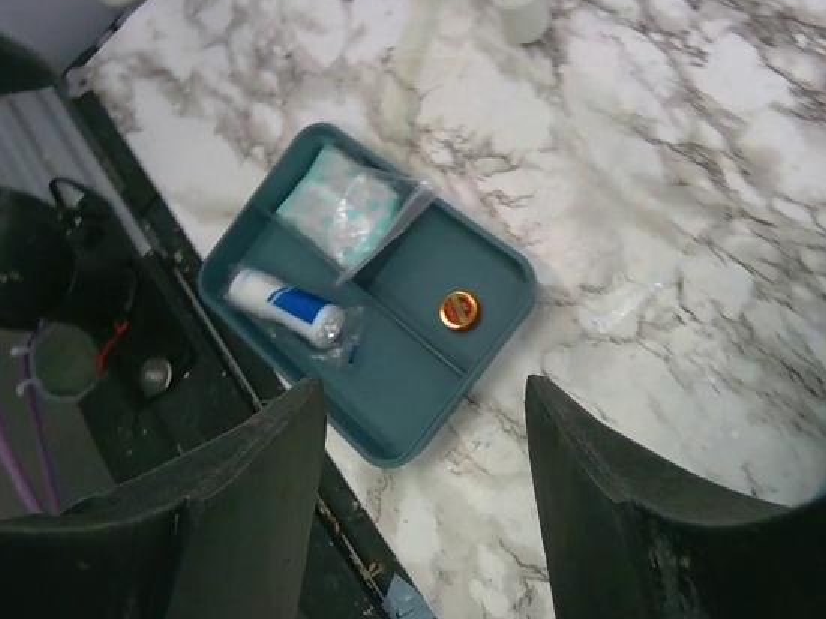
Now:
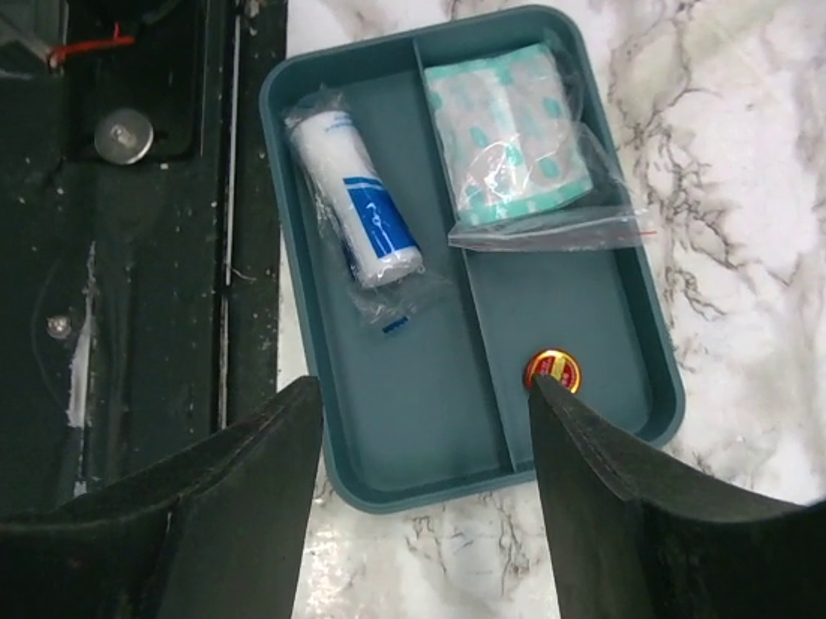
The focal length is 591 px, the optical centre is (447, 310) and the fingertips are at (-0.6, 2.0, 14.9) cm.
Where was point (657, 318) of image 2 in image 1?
[480, 232]
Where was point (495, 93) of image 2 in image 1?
[319, 191]
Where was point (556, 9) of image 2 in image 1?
[314, 123]
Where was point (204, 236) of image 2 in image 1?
[230, 394]
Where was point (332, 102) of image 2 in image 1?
[239, 268]
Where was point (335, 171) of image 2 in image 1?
[259, 300]
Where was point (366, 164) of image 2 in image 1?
[275, 283]
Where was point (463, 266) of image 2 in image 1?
[361, 291]
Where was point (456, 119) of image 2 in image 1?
[309, 221]
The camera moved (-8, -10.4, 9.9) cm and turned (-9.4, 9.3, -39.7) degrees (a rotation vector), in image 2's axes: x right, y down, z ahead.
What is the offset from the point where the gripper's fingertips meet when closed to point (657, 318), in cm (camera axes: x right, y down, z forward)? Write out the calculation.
Same point in image 1: (480, 232)
Lens distortion: small
With the camera's turn undone = (480, 232) rotated by (9.4, -9.3, 39.7) degrees = (467, 147)
Shift in x = 467 - 657 = -190 px
Pixels from centre = 467 - 447 = 20 px
Depth = (focal length * move right - pixels from centre * move ahead) / shift = (591 * (-8) - 20 * 9.9) / (-190) = (-4728 - 198) / (-190) = -4926 / (-190) = 25.9 cm
Right of the camera = (x - centre x) * depth / focal length = (657 - 447) * 25.9 / 591 = 9.2 cm
Down from the camera = (y - centre y) * depth / focal length = (318 - 310) * 25.9 / 591 = 0.4 cm
Offset = (right, down, depth) - fingertips = (9.2, 0.4, 25.9) - (-0.6, 2.0, 14.9) = (9.8, -1.6, 11.0) cm
Between the fingers? no
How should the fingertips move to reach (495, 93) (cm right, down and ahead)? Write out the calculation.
Same point in image 1: (319, 191)
Lens distortion: small
With the camera's turn undone = (319, 191) rotated by (9.4, -9.3, 39.7) degrees = (364, -8)
Shift in x = 364 - 495 = -131 px
Pixels from centre = 364 - 447 = -83 px
Depth = (focal length * move right - pixels from centre * move ahead) / shift = (591 * (-8) - (-83) * 9.9) / (-131) = (-4728 - (-821.7)) / (-131) = -3906.3 / (-131) = 29.8 cm
Right of the camera = (x - centre x) * depth / focal length = (495 - 447) * 29.8 / 591 = 2.4 cm
Down from the camera = (y - centre y) * depth / focal length = (93 - 310) * 29.8 / 591 = -10.9 cm
Offset = (right, down, depth) - fingertips = (2.4, -10.9, 29.8) - (-0.6, 2.0, 14.9) = (3.0, -12.9, 14.9) cm
Between the fingers? no
